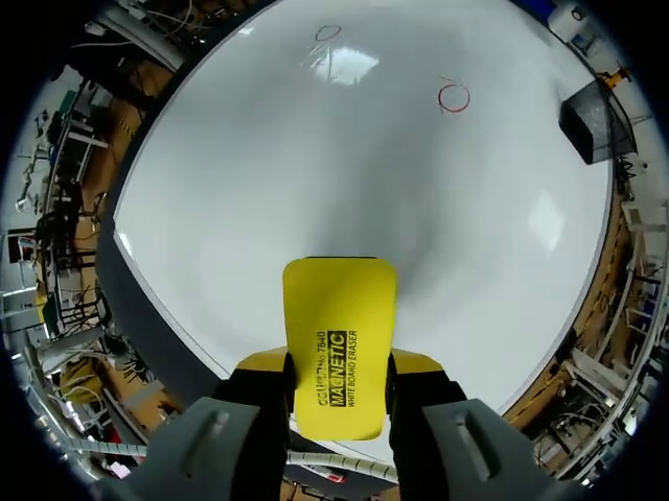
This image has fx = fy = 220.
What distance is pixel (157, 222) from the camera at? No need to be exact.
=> 0.19 m.
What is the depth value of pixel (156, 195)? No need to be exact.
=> 0.19 m.
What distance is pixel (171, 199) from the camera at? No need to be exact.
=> 0.18 m.
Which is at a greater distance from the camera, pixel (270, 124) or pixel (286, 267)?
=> Pixel (270, 124).
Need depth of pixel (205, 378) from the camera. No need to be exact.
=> 0.19 m.
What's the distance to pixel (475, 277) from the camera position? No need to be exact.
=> 0.15 m.
